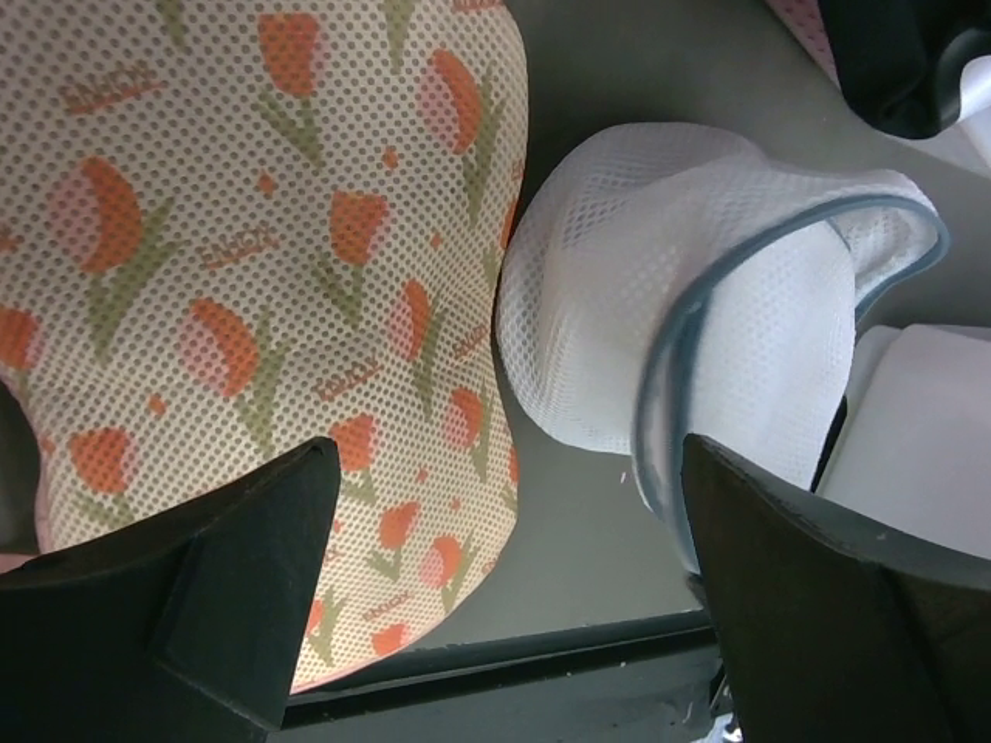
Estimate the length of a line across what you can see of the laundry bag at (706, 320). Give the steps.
Actual size: about 14.9 cm
Edge pixels: (523, 216), (841, 397)
Size in pixels = sqrt((841 - 523)^2 + (397 - 216)^2) = 366 px
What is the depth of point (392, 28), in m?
0.18
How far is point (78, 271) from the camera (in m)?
0.16
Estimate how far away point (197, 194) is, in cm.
16.8
